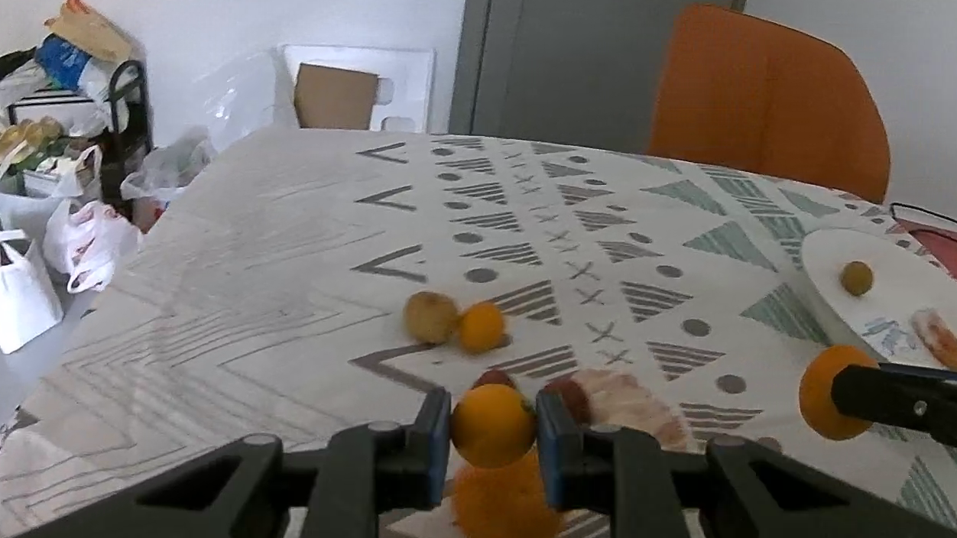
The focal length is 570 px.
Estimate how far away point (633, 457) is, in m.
0.094
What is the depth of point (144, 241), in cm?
32.3
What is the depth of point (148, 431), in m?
0.208
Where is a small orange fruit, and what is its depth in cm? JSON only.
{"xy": [491, 425], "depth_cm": 13.6}
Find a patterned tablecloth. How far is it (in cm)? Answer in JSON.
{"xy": [235, 255], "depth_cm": 32.4}
